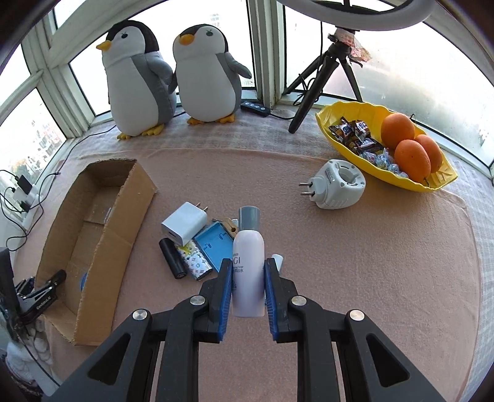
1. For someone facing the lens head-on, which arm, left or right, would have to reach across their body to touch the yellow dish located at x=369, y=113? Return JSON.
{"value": "right"}
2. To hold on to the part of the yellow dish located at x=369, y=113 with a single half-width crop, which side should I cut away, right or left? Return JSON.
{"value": "left"}
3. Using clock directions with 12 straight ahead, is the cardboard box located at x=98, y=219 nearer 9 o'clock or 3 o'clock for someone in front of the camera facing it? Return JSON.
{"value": "3 o'clock"}
